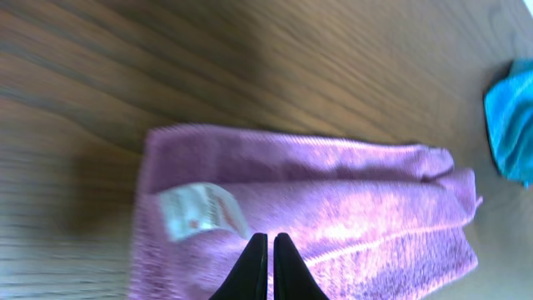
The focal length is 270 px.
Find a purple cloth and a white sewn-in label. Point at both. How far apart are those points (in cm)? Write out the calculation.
Purple cloth: at (372, 204), depth ≈ 18.2 cm
White sewn-in label: at (201, 208), depth ≈ 12.1 cm
Difference in the image plane ≈ 10.1 cm
Depth difference = 18.2 - 12.1 = 6.1 cm
Total distance = √(difference in the image plane² + depth difference²) = √(10.1² + 6.1²) = 11.8 cm
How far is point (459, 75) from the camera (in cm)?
30.4
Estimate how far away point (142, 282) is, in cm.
11.6
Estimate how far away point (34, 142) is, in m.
0.099
